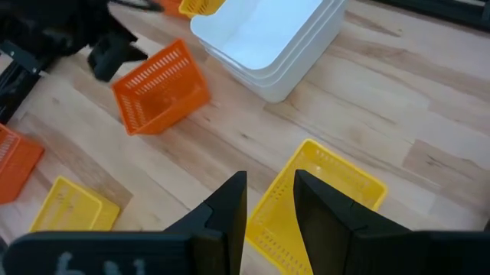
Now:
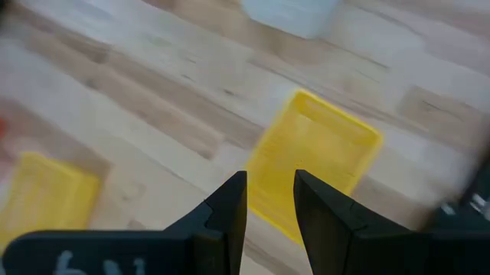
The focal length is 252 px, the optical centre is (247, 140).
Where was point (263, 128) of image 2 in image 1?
[276, 172]
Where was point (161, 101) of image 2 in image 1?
[184, 140]
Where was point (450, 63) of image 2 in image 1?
[452, 121]
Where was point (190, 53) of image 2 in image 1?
[213, 99]
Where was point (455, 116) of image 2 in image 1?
[459, 172]
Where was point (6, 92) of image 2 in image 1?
[49, 123]
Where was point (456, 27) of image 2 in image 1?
[456, 90]
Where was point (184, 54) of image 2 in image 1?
[207, 100]
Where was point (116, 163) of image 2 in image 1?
[136, 194]
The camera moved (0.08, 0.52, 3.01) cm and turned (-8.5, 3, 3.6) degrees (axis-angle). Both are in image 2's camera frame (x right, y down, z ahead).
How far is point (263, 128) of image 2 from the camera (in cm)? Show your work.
Match in image 1: (276, 172)
Lens distortion: small
Without the rotation = (276, 172) rotated by (8.5, -3, -3.6) degrees = (263, 133)
Disparity in y = 133 − 128 = 5 px, too small to triangulate
Depth by eye ≈ 35.8 cm
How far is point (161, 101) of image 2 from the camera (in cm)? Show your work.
Match in image 1: (184, 140)
Lens distortion: small
Without the rotation = (184, 140) rotated by (8.5, -3, -3.6) degrees = (168, 107)
Disparity in x = 168 − 161 = 7 px, too small to triangulate
Depth by eye ≈ 40.2 cm
